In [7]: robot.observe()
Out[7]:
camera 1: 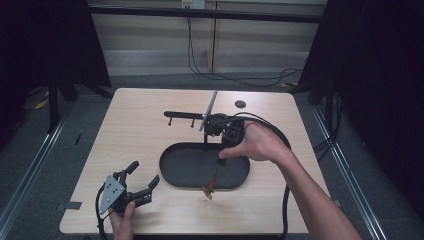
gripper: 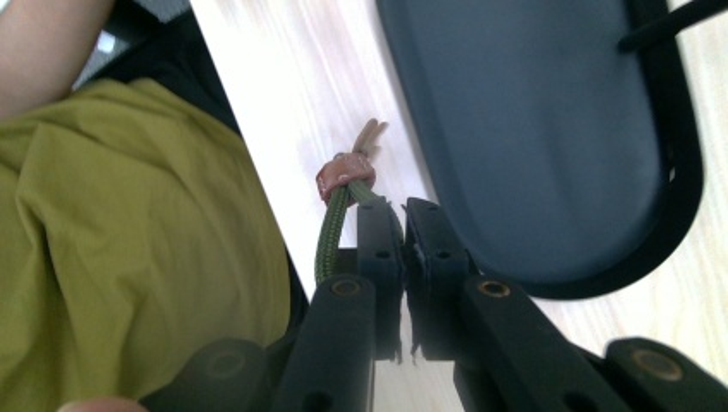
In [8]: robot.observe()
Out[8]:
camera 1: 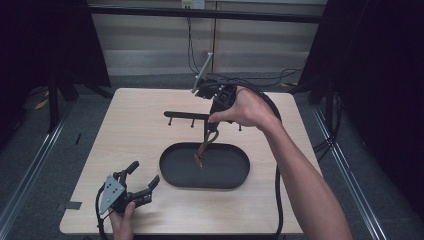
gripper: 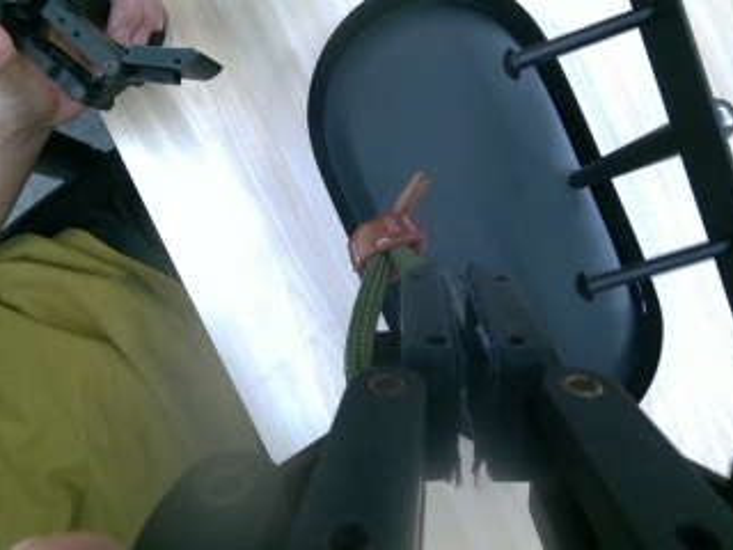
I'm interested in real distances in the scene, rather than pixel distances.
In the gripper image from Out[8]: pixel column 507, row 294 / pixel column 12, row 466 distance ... 44.0 cm
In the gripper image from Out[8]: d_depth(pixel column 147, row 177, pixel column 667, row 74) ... 23.0 cm
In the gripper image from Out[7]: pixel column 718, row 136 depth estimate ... 24.3 cm
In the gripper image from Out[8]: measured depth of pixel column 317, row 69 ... 30.5 cm
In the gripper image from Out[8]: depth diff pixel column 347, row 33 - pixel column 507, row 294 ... 21.8 cm
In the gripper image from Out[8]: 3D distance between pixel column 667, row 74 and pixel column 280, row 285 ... 27.0 cm
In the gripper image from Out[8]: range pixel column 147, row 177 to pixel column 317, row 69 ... 14.6 cm
